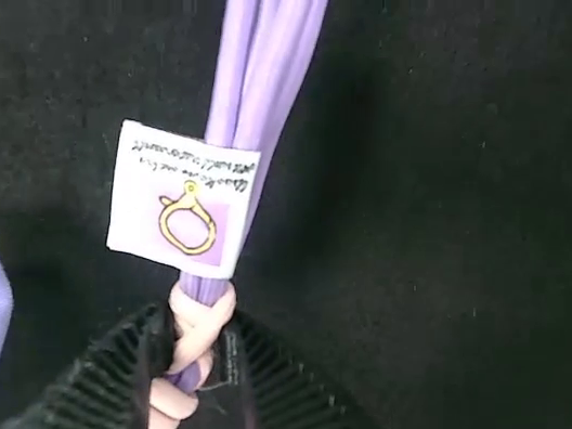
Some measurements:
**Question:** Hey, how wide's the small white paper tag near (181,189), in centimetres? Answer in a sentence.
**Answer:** From the image, the width of the small white paper tag near (181,189) is estimated at 3.0 cm.

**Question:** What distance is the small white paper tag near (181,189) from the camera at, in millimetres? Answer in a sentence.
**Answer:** The distance from the camera to the small white paper tag near (181,189) is 104 mm.

